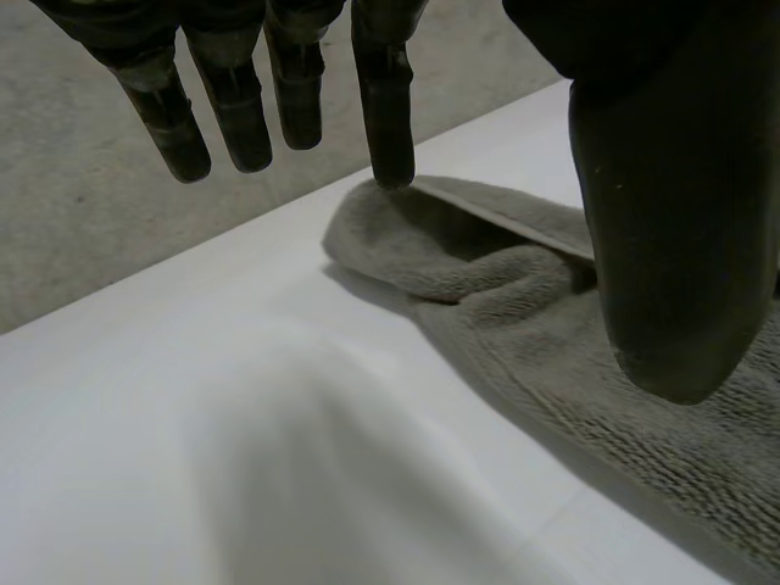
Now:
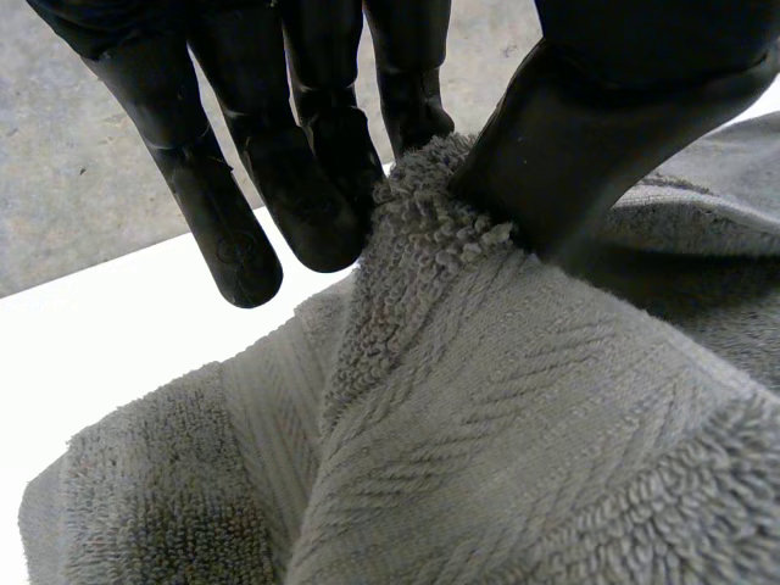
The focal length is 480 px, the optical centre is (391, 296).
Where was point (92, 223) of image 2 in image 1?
[94, 249]
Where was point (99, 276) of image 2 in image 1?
[108, 303]
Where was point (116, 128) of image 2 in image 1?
[108, 154]
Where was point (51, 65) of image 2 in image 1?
[39, 98]
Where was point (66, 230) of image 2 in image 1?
[70, 258]
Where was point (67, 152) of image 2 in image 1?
[63, 183]
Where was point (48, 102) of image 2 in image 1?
[39, 136]
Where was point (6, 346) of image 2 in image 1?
[32, 387]
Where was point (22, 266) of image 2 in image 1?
[31, 296]
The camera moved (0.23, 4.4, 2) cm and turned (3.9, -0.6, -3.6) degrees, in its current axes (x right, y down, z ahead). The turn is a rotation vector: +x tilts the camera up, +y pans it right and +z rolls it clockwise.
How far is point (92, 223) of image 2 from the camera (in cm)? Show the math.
Same point in image 1: (94, 249)
Lens distortion: small
With the camera's turn undone = (94, 249) rotated by (-3.9, 0.6, 3.6) degrees = (105, 264)
Parallax in y = 264 − 223 = 41 px
Pixels from centre = 264 − 296 = -32 px
Depth = (focal length × move down − pixels from centre × move ahead) ÷ parallax = (480 × 4.4 − (-32) × 2) ÷ 41 = (2112 − (-64)) ÷ 41 = 2176 ÷ 41 = 53.1 cm
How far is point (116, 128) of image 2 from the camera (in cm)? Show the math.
Same point in image 1: (108, 154)
Lens distortion: small
With the camera's turn undone = (108, 154) rotated by (-3.9, 0.6, 3.6) degrees = (128, 173)
Parallax in y = 173 − 128 = 45 px
Pixels from centre = 173 − 296 = -123 px
Depth = (focal length × move down − pixels from centre × move ahead) ÷ parallax = (480 × 4.4 − (-123) × 2) ÷ 45 = (2112 − (-246)) ÷ 45 = 2358 ÷ 45 = 52.4 cm
